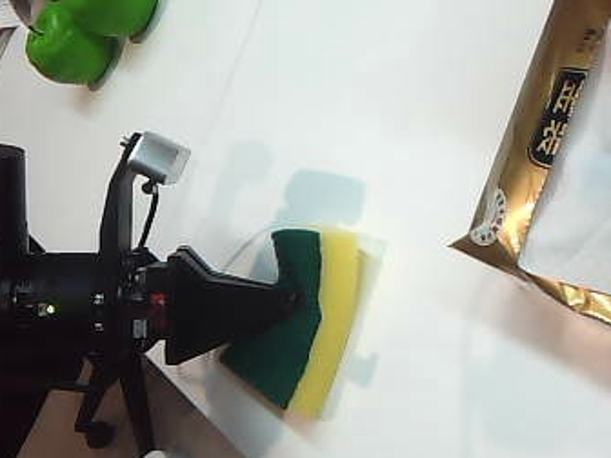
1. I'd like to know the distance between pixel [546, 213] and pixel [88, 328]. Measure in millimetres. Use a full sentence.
As the crow flies, pixel [546, 213] to pixel [88, 328] is 259 millimetres.
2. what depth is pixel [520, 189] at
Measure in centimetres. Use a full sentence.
The z-distance from the camera to pixel [520, 189] is 31.4 centimetres.
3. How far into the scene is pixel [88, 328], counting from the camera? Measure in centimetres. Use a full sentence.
The range from the camera to pixel [88, 328] is 45.3 centimetres.
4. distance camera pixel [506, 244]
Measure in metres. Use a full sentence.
In this image, the depth of pixel [506, 244] is roughly 0.316 metres.
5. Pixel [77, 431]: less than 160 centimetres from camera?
No
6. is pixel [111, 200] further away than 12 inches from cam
Yes
